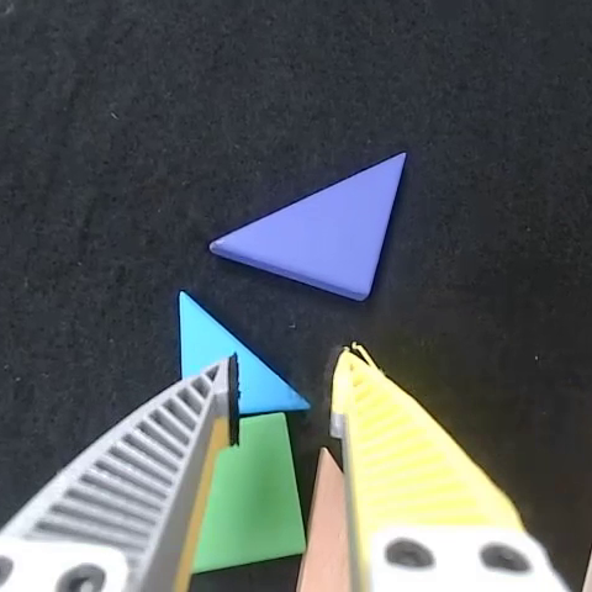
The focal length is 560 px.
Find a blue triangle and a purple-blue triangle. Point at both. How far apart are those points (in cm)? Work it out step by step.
Blue triangle: at (206, 342), depth ≈ 15.2 cm
Purple-blue triangle: at (321, 241), depth ≈ 16.2 cm
Offset in the image plane ≈ 4.3 cm
Depth offset = 16.2 - 15.2 = 1.0 cm
Distance = √(offset in the image plane² + depth offset²) = √(4.3² + 1.0²) = 4.4 cm
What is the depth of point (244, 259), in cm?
16.2
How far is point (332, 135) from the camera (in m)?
0.179
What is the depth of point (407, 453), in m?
0.099
